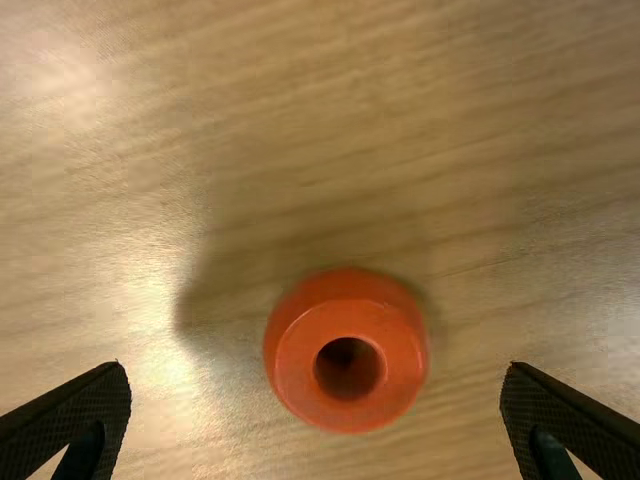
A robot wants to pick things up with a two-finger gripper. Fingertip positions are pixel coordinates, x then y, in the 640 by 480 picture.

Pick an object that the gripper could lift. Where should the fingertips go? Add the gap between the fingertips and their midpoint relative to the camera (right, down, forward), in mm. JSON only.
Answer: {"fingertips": [[229, 350], [457, 318]], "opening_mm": 65, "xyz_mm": [8, 26, 110]}

